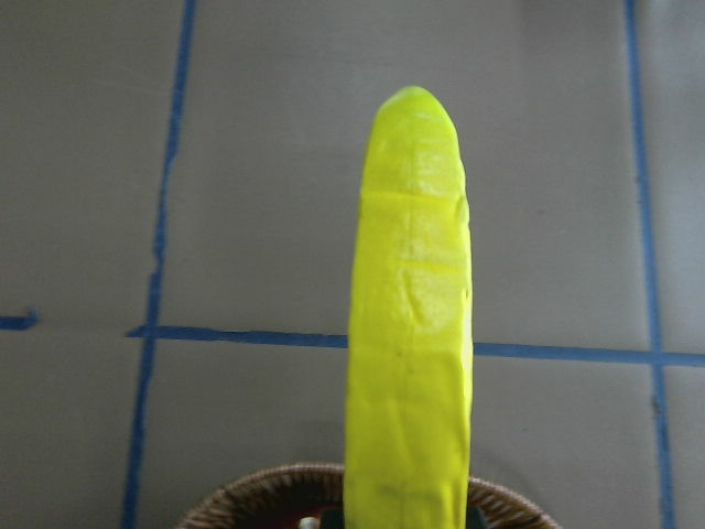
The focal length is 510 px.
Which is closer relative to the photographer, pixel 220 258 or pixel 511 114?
pixel 220 258

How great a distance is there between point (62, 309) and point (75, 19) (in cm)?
25.1

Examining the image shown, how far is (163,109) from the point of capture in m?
0.43

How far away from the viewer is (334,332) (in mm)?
402

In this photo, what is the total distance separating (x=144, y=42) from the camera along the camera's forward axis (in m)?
0.44

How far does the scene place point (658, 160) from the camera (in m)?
0.45

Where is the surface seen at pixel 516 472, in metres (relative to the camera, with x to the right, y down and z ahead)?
(0.124, 0.161, 0.390)

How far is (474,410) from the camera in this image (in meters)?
0.40

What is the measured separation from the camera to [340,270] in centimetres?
41.1

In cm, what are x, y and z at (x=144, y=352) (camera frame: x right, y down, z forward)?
(-16.0, 6.8, 39.0)

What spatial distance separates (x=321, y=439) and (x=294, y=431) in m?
0.02

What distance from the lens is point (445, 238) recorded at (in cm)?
13.4

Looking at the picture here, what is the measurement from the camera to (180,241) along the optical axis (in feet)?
1.34

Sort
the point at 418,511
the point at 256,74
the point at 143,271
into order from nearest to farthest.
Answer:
the point at 418,511 < the point at 143,271 < the point at 256,74

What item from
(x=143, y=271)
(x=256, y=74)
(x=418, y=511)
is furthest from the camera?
(x=256, y=74)

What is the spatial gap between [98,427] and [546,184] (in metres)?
0.41

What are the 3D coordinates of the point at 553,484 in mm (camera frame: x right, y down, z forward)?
(153, 170, 390)

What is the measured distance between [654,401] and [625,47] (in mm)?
314

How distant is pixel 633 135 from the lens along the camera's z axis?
1.475ft

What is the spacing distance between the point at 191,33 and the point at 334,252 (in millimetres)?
231

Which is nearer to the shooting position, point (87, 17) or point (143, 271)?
point (143, 271)

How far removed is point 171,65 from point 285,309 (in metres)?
0.23

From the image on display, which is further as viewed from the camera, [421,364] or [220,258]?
[220,258]
